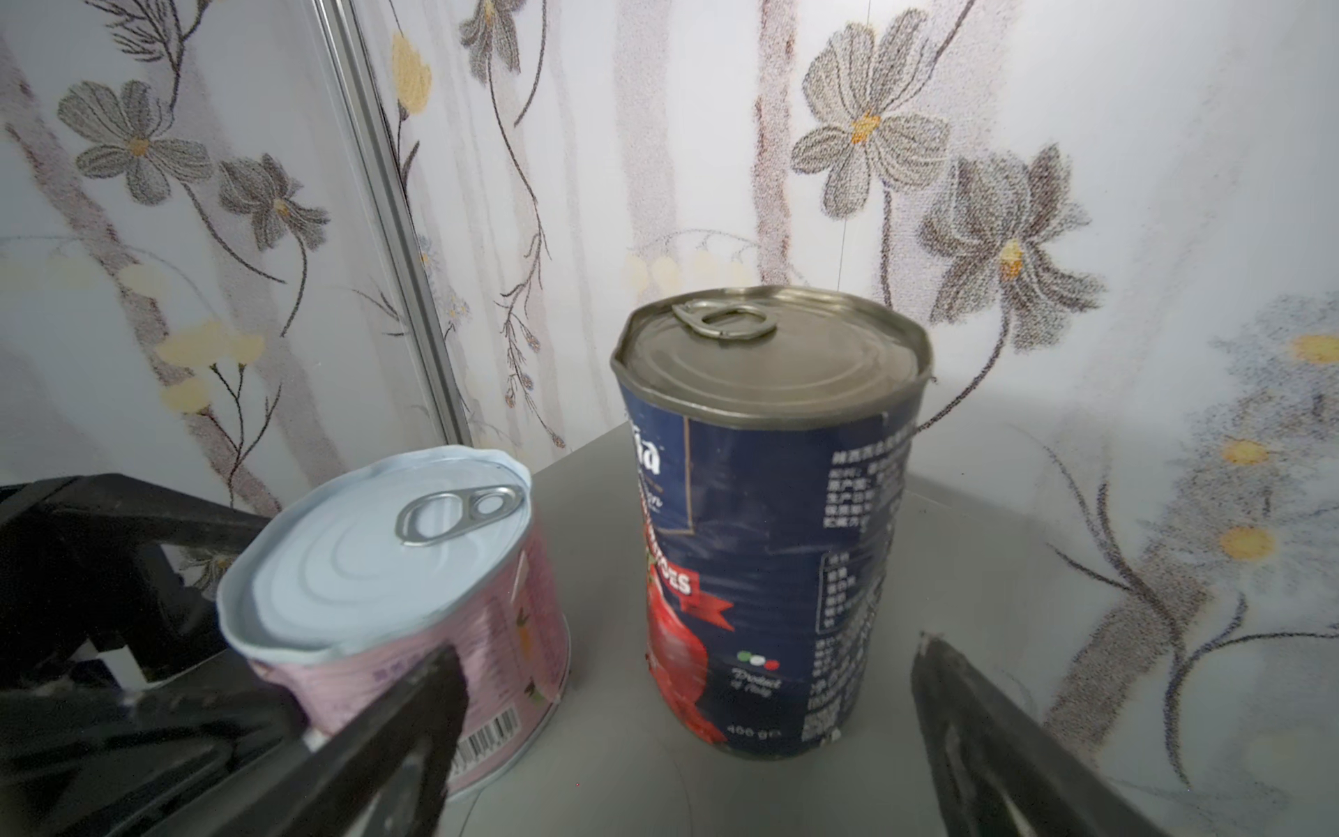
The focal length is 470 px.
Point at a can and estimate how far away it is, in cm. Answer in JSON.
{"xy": [774, 381], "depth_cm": 9.7}
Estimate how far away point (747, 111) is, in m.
0.33
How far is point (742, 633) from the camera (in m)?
0.12
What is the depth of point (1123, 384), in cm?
25.5
